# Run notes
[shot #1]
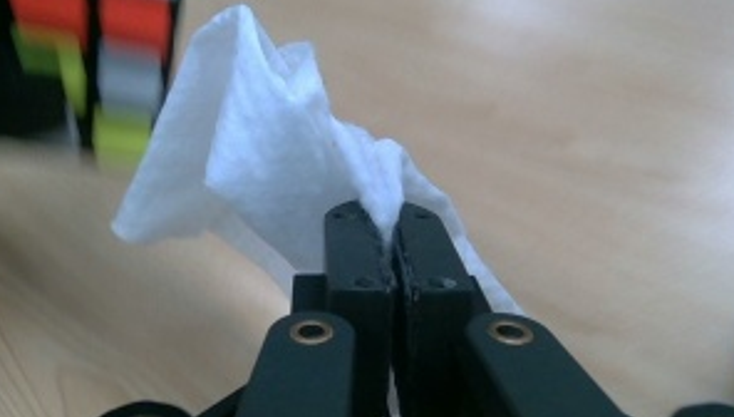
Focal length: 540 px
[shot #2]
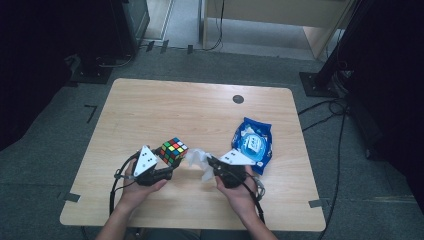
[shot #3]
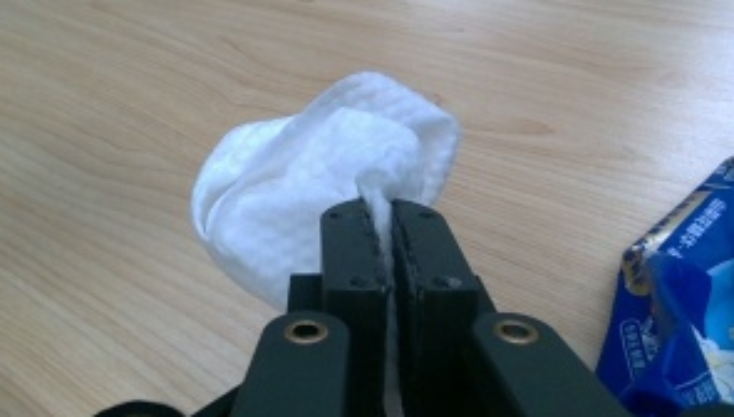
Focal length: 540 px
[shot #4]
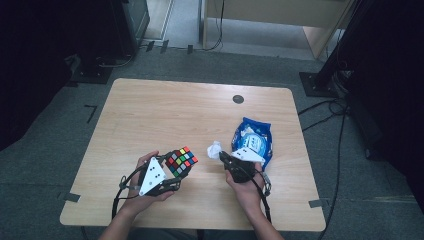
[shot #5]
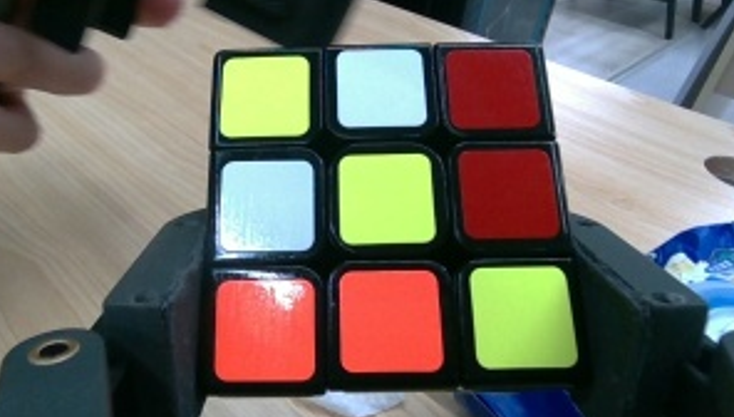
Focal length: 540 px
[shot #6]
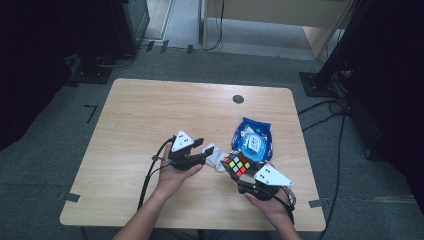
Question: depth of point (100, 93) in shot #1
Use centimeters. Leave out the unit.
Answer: 12.5

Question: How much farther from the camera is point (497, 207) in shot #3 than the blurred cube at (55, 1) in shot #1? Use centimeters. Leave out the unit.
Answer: 9.8

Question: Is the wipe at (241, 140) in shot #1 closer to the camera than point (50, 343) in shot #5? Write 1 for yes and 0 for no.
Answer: 0

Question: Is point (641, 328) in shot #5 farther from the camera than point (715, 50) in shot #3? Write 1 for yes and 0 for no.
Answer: 0

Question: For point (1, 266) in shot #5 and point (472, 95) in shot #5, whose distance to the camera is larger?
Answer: point (1, 266) in shot #5

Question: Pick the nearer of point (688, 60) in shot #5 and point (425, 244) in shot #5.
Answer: point (425, 244) in shot #5

